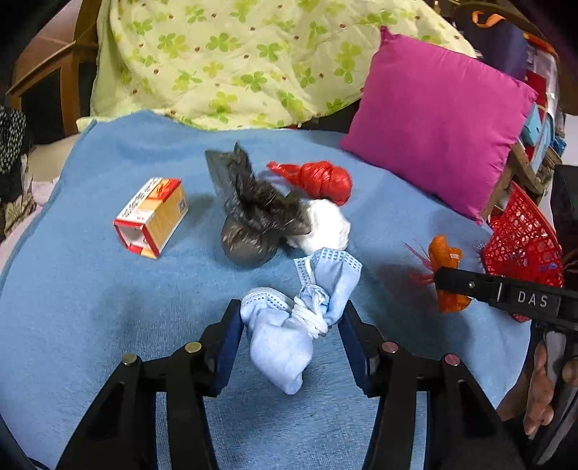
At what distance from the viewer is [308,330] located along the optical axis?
3.96 inches

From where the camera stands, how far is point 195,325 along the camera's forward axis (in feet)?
0.507

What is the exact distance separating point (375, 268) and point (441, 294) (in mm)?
75

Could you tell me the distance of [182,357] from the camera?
6.9 centimetres

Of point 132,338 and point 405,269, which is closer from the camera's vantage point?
point 132,338

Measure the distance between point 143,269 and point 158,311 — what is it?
0.054m

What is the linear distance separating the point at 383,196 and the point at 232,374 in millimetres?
321

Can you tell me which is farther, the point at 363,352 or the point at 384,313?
the point at 384,313

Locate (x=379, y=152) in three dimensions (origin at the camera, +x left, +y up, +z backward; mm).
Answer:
(-195, 207, -417)

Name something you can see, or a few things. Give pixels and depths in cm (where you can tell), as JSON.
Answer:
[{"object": "green clover quilt", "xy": [235, 61]}, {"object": "white paper ball", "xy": [325, 224], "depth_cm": 18.9}, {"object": "knotted blue face mask", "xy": [289, 325], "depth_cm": 10.1}, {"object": "magenta pillow", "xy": [437, 119], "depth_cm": 28.9}, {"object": "blue blanket", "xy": [90, 289]}]

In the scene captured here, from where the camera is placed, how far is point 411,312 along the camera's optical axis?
18.0 centimetres

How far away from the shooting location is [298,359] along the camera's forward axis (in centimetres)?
8.9

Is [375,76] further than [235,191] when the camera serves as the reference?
Yes

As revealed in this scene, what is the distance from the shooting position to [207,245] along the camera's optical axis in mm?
218

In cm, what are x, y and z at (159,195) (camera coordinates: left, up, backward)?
(13.6, 5.7, -20.0)

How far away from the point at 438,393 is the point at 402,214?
0.296m

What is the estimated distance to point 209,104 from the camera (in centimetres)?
57.7

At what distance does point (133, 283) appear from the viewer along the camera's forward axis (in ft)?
0.563
